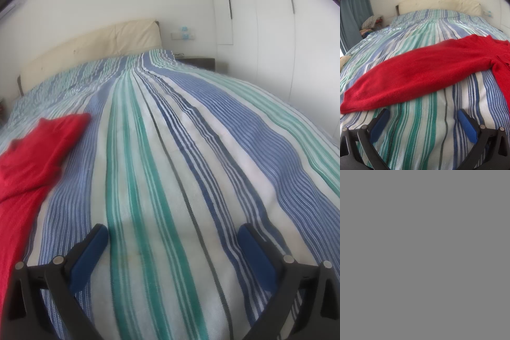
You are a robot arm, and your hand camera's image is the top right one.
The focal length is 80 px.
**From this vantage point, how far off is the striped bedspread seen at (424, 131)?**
8cm

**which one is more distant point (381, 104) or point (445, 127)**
point (381, 104)

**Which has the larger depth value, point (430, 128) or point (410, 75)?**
point (410, 75)

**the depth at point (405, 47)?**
19cm

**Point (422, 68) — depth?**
13cm

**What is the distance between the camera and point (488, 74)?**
11cm

